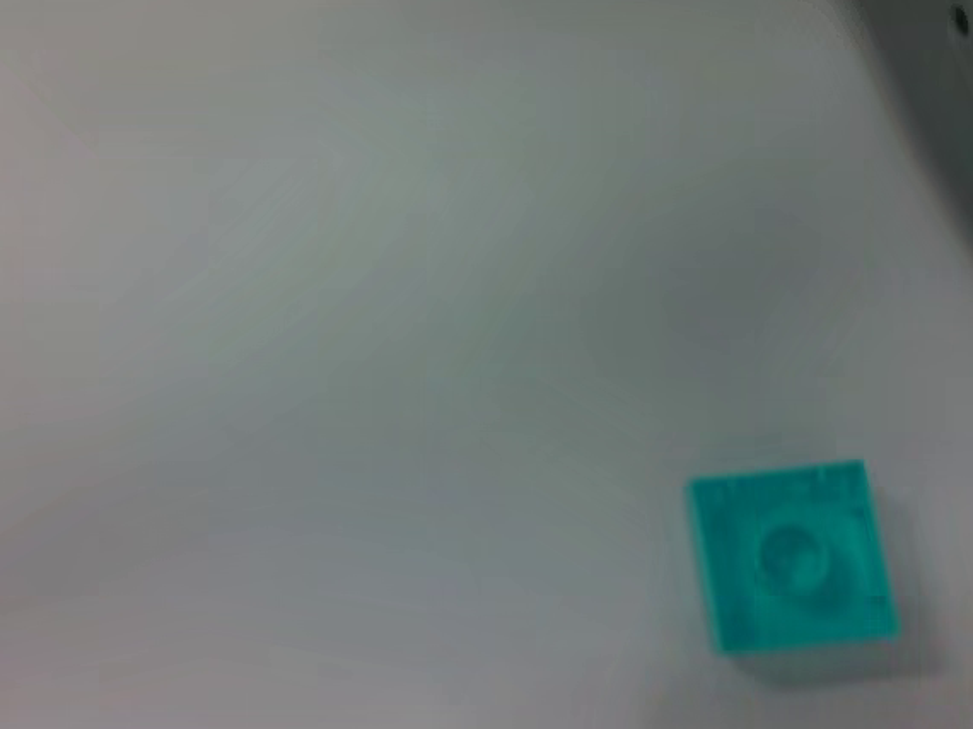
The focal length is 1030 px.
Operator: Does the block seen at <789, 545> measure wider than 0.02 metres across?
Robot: yes
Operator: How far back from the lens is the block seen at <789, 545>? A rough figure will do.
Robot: 0.20 metres
